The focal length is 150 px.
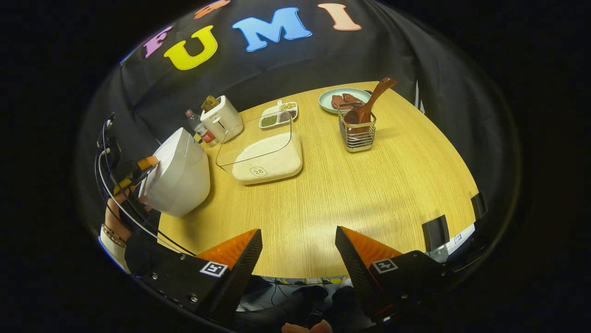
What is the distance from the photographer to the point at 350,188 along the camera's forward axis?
0.964ft

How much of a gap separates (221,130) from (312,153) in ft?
1.223

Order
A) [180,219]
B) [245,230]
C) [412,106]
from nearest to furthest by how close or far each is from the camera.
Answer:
[245,230] → [412,106] → [180,219]

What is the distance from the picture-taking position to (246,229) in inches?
12.38

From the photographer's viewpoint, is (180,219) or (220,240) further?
(180,219)

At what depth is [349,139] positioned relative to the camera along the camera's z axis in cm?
30.9

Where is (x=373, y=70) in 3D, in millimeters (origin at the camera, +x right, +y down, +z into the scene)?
(405, -590, 527)

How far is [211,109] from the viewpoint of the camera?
461 millimetres

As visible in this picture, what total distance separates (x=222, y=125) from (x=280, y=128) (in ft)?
0.822

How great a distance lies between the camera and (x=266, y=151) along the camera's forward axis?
0.430 metres

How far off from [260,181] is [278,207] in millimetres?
89

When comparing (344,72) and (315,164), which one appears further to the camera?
(344,72)

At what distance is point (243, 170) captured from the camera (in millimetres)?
320

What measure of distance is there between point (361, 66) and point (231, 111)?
680 millimetres

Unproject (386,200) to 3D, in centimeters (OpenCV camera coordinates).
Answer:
(18.1, 6.8, 25.2)

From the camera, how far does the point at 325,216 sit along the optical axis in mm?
278

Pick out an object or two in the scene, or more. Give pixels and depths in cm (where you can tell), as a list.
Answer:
- bottle (198, 124): 46.7 cm
- wooden spoon (369, 104): 25.9 cm
- wire chopstick holder (358, 134)
- white toaster (221, 119): 47.0 cm
- cooker (177, 174): 28.9 cm
- wooden table (369, 194): 27.3 cm

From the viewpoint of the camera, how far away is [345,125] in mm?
280
